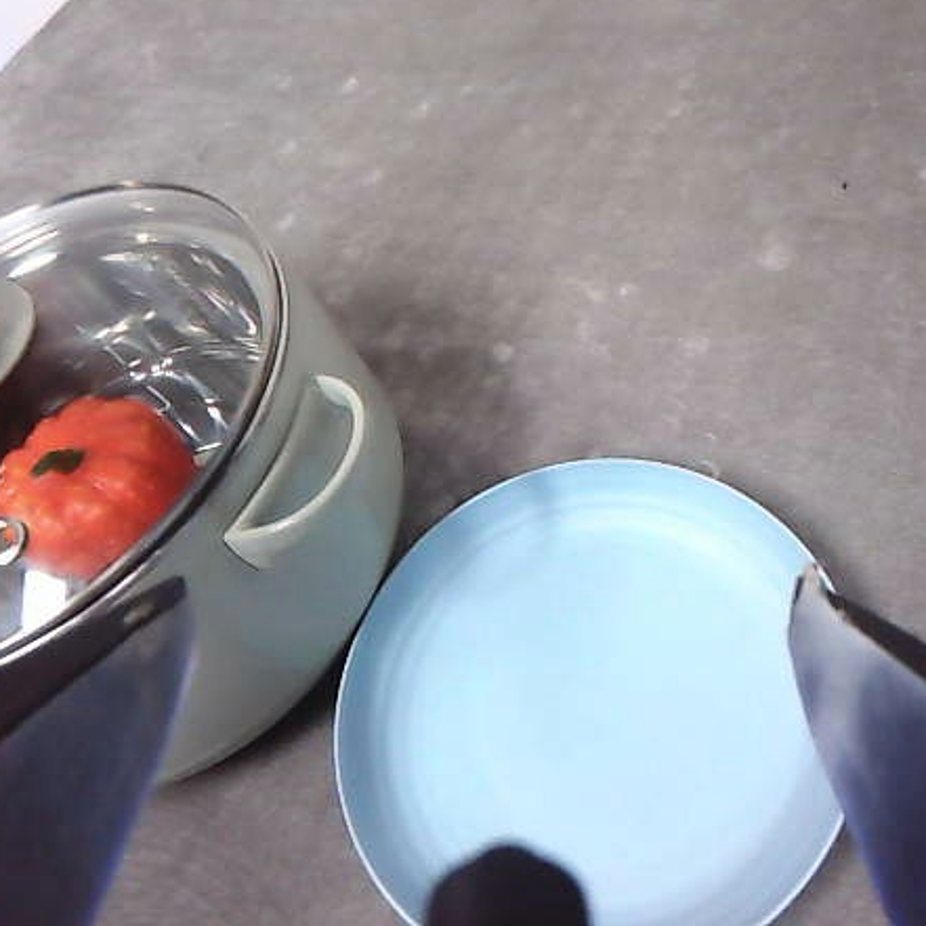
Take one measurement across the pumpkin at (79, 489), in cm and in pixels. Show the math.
Actual size ≈ 7.4 cm
Edge pixels: (28, 541), (157, 412)
Size in the image = √((157 − 28)² + (541 − 412)²) = 182 px
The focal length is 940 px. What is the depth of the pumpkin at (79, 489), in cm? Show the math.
Depth = focal length × actual size / size in the image = 940 × 7.4 / 182 = 38.2 cm
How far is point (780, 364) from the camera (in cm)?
43.8
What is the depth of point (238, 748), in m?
0.412
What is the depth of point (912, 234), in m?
0.456
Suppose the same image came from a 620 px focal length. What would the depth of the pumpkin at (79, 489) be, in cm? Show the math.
Depth = focal length × actual size / size in the image = 620 × 7.4 / 182 = 25.2 cm
